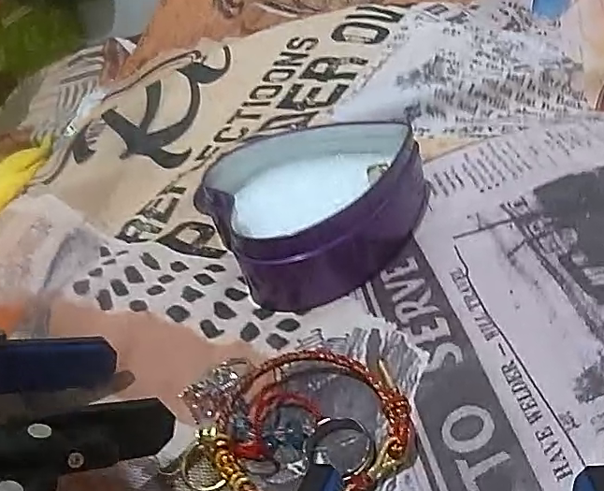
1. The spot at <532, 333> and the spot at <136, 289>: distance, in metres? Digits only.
0.172
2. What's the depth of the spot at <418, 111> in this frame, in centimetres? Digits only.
32.6
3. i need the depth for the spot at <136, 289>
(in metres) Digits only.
0.258
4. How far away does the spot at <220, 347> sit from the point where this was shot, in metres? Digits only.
0.223
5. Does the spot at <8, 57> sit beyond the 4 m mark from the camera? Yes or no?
no
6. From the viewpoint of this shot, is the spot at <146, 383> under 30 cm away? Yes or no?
yes
